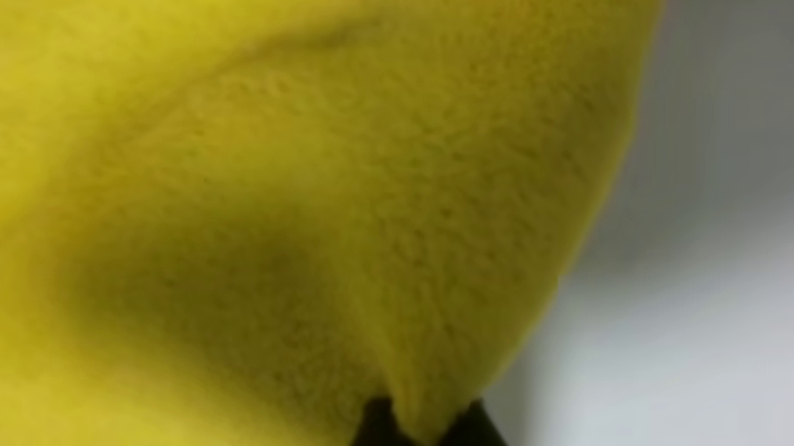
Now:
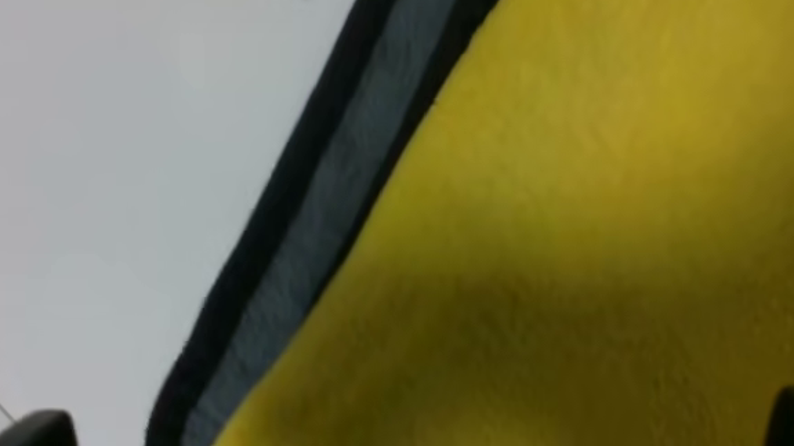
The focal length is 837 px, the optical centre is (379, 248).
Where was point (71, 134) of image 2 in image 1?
out of view
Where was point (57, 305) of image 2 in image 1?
out of view
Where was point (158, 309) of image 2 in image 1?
out of view
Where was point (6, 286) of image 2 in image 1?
out of view
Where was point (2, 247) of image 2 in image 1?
out of view
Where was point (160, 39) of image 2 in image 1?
out of view
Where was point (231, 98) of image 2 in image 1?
out of view
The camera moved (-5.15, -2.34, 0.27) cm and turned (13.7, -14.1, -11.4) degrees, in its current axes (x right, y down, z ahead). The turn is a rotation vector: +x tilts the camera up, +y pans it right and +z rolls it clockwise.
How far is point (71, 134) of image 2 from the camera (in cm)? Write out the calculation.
Same point in image 1: out of view, so can't triangulate
Estimated depth ~ 20.4 cm
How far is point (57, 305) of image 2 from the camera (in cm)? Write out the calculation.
Same point in image 1: out of view, so can't triangulate
Estimated depth ~ 20.2 cm
